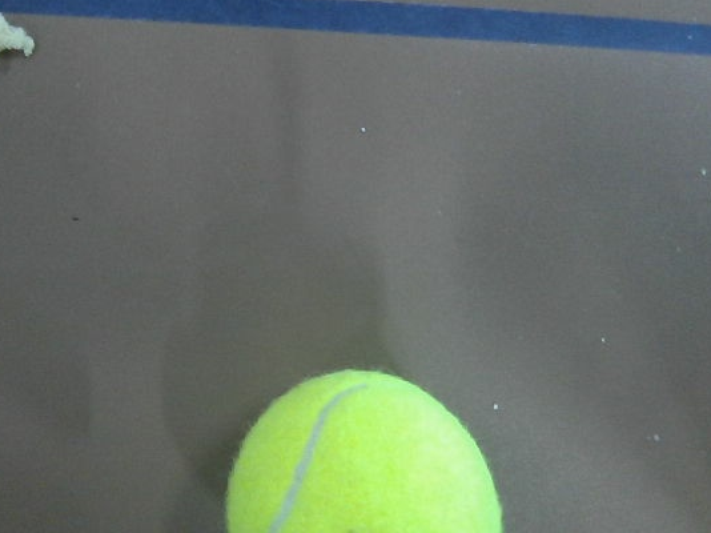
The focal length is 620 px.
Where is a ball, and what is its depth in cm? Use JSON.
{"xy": [364, 460], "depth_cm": 13.4}
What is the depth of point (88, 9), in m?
0.18
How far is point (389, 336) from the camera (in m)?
0.19
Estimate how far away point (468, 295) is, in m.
0.19
